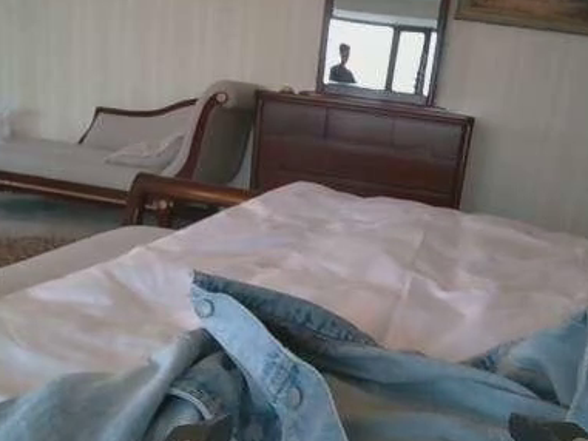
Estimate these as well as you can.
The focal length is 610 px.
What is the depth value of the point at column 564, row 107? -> 349.3 cm.
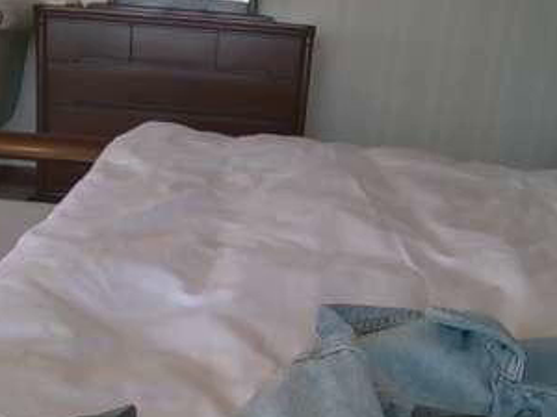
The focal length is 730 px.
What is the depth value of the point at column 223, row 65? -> 316.5 cm.
